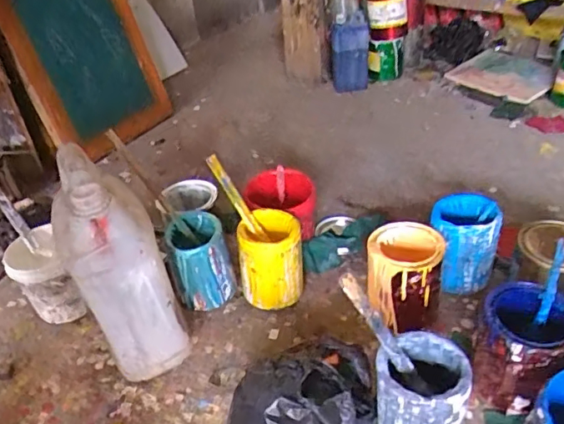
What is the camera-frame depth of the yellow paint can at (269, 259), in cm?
85.3
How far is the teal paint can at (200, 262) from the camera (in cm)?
86.5
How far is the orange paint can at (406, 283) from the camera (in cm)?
78.7
